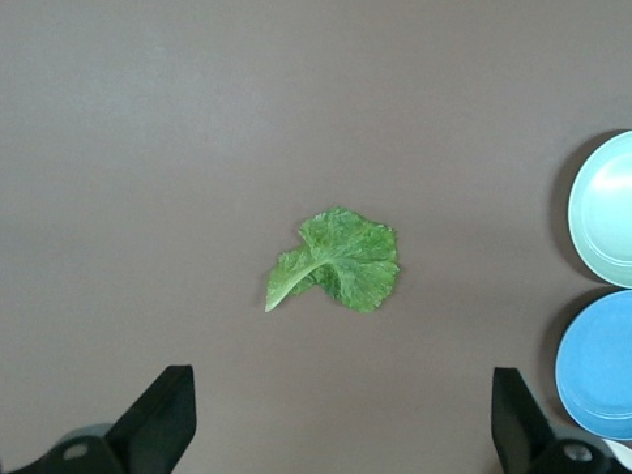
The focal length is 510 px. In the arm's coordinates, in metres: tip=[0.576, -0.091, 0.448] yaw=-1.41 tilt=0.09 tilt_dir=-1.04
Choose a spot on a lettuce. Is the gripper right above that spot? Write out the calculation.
Lettuce: pixel (346, 255)
Where the gripper would land: (337, 236)
Error right in the image ≈ 0.010 m
Error up in the image ≈ -0.022 m
Image right, in the arm's axes = (cos(yaw), sin(yaw)) = (cos(-1.41), sin(-1.41)) = (0.160, -0.987)
Image up, in the arm's axes = (-sin(yaw), cos(yaw)) = (0.987, 0.160)
Move = error right × image right + error up × image up = 0.010 × (0.160, -0.987) + (-0.022) × (0.987, 0.160) = (-0.020, -0.013) m
Goal = tip + move = (0.576, -0.091) + (-0.020, -0.013) = (0.556, -0.104) m
Distance to move = √((-0.020)² + (-0.013)²) = 0.024 m
Lined up (within 0.02 m)? 0.024 ≥ 0.02, so no
